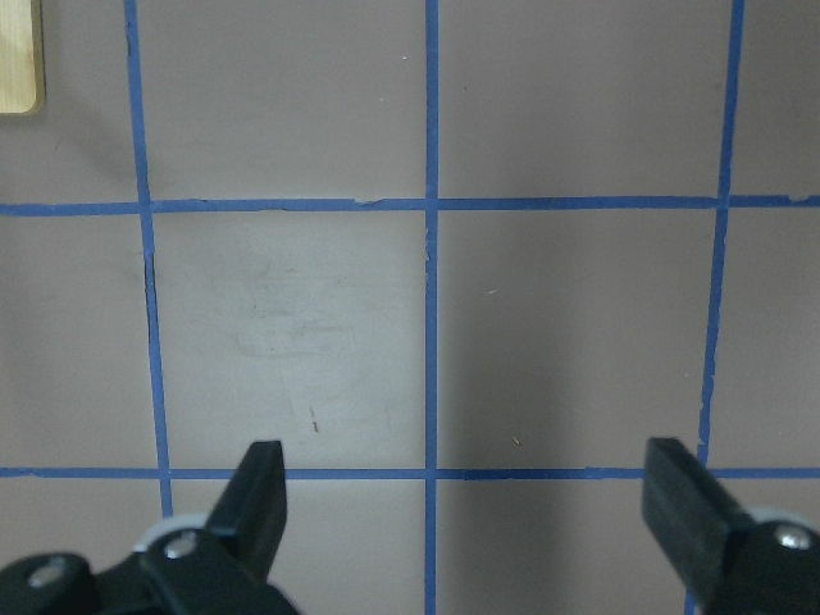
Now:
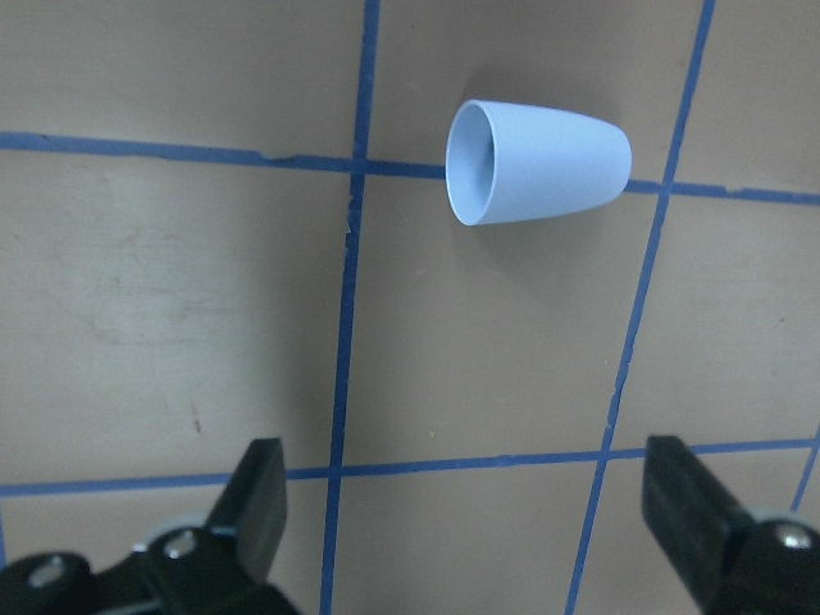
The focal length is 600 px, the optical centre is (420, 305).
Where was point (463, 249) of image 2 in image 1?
[528, 269]
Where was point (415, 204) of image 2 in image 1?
[482, 232]
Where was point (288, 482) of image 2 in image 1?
[390, 482]
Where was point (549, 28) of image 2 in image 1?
[585, 76]
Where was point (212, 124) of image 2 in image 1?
[319, 182]
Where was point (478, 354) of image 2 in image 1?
[553, 365]
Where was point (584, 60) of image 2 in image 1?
[622, 98]
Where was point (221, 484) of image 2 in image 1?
[334, 480]
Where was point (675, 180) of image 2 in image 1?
[732, 193]
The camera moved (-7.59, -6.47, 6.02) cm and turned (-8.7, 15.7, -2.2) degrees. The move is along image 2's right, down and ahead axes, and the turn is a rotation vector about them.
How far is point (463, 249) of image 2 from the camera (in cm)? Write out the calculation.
Same point in image 1: (528, 269)
Lens distortion: small
Corrected for the turn = (528, 269) rotated by (8.7, -15.7, 2.2) degrees = (366, 178)
Parallax in x = 366 − 463 = -97 px
Pixels from centre = 366 − 420 = -54 px
Depth = (focal length × move right − pixels from centre × move ahead) ÷ parallax = (600 × (-7.59) − (-54) × 6.02) ÷ (-97) = (-4554 − (-325.08)) ÷ (-97) = -4228.92 ÷ (-97) = 43.6 cm
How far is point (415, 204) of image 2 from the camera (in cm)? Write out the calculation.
Same point in image 1: (482, 232)
Lens distortion: small
Corrected for the turn = (482, 232) rotated by (8.7, -15.7, 2.2) degrees = (320, 135)
Parallax in x = 320 − 415 = -95 px
Pixels from centre = 320 − 420 = -100 px
Depth = (focal length × move right − pixels from centre × move ahead) ÷ parallax = (600 × (-7.59) − (-100) × 6.02) ÷ (-95) = (-4554 − (-602)) ÷ (-95) = -3952 ÷ (-95) = 41.6 cm
